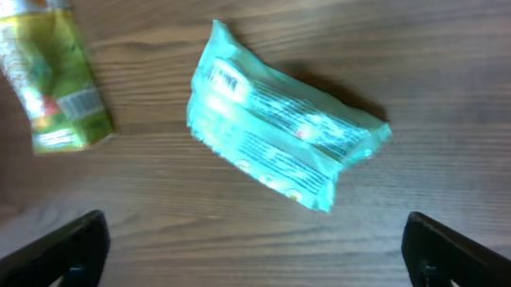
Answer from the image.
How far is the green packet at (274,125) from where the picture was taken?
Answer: 17.9 cm
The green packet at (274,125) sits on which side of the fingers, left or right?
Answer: Right
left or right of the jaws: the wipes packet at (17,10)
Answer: Left
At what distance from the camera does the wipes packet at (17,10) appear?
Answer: 21.4 cm
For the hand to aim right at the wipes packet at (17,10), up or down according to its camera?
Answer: Up
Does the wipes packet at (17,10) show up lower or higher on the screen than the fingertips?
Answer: Higher
